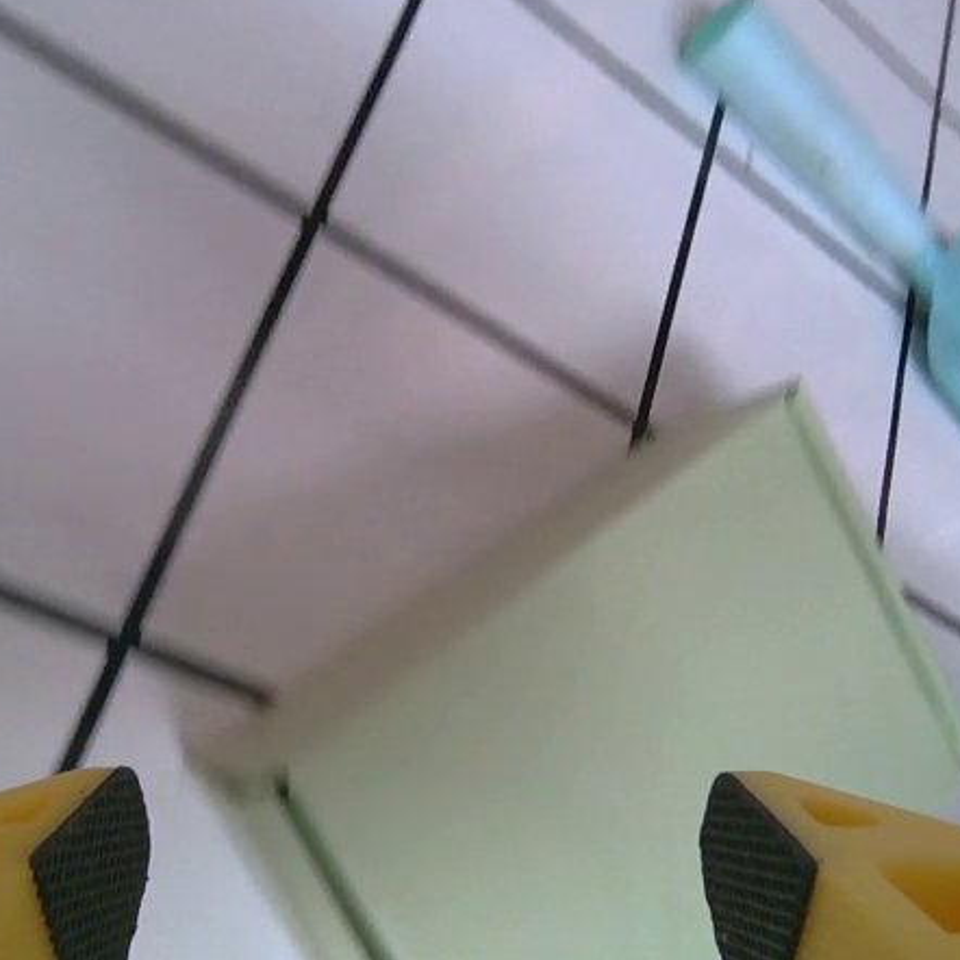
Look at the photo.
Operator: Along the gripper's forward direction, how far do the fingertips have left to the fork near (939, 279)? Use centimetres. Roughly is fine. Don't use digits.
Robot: Twenty-two centimetres.
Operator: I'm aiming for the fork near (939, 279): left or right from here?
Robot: Right.
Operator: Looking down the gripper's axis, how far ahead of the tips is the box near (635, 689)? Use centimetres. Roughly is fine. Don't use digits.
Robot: Six centimetres.
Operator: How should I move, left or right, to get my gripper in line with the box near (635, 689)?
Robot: Right.
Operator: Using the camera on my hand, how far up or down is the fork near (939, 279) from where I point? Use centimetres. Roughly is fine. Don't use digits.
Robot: Up: one centimetre.
